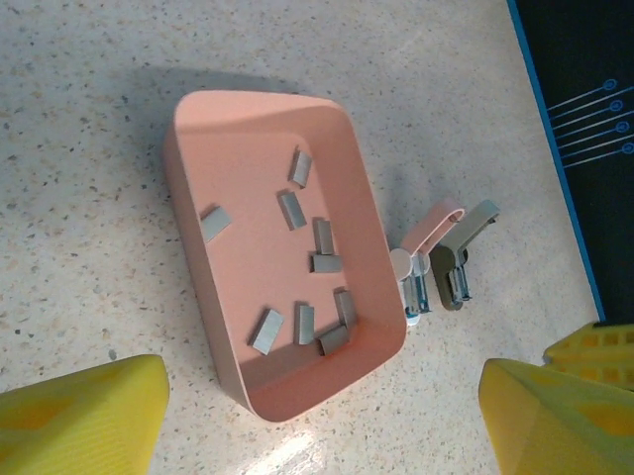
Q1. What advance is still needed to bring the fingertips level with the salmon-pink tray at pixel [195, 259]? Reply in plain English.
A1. 11.1 centimeters.

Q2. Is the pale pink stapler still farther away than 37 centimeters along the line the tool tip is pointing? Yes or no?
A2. No.

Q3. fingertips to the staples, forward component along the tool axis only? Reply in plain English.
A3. 18.5 centimeters ahead.

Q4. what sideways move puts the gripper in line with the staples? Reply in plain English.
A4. About 2.0 centimeters to the left.

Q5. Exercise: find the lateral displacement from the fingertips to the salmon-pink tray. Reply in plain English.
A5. Roughly 6.9 centimeters to the left.

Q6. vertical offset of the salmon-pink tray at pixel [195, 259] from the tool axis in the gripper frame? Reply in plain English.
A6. Go 3.3 centimeters down.

